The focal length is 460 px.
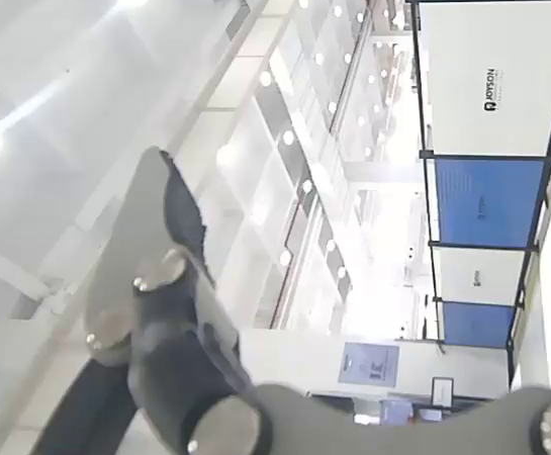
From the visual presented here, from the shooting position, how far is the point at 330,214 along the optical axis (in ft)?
19.690

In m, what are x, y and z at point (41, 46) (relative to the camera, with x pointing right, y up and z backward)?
(-1.483, 1.259, -3.495)

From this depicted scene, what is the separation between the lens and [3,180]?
3.537 meters

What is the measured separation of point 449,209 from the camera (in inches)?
134.54

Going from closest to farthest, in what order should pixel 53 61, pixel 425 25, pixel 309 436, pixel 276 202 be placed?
1. pixel 309 436
2. pixel 425 25
3. pixel 53 61
4. pixel 276 202

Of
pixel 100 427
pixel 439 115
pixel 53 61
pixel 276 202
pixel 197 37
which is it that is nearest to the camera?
pixel 100 427

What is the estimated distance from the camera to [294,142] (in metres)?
5.589

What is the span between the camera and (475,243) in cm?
367.4

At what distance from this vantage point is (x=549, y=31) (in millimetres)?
1942

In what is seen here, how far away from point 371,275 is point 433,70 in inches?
159.72

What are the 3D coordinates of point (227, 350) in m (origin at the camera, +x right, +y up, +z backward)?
(-0.006, -0.020, -0.092)

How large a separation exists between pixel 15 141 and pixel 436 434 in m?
3.858

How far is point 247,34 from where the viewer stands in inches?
187.51

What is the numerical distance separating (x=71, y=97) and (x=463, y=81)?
2.781 m

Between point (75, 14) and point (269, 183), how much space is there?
2.519 meters

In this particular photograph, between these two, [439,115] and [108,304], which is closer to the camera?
[108,304]

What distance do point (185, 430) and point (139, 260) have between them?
0.038 m

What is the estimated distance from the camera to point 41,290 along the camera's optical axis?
3.843m

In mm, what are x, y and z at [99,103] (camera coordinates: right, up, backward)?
(-1249, 980, -3894)

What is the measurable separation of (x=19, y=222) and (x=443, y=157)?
2.773m

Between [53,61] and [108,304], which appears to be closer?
[108,304]

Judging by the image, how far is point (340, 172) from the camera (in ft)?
19.494

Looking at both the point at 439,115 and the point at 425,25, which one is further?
the point at 439,115
